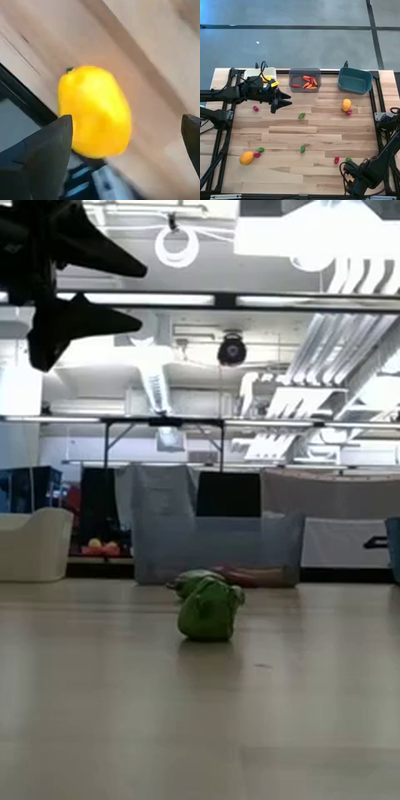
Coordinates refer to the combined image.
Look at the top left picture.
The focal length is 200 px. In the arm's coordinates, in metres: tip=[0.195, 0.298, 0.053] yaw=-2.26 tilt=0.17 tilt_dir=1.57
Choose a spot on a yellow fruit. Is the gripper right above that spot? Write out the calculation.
Yellow fruit: at (95, 112)
Going straight down, the gripper lands at: (134, 78)
Gap right in the image ≈ -0.023 m
Gap up in the image ≈ -0.005 m
Image right, in the arm's axes = (cos(yaw), sin(yaw)) = (cos(-2.26), sin(-2.26)) = (-0.636, -0.772)
Image up, in the arm's axes = (-sin(yaw), cos(yaw)) = (0.772, -0.636)
Move = gap right × image right + gap up × image up = -0.023 × (-0.636, -0.772) + (-0.005) × (0.772, -0.636) = (0.011, 0.021) m
Target = tip + move = (0.195, 0.298) + (0.011, 0.021) = (0.206, 0.319) m
Length of the move = √(0.011² + 0.021²) = 0.024 m
Lined up (within 0.02 m)? 0.024 ≥ 0.02, so no
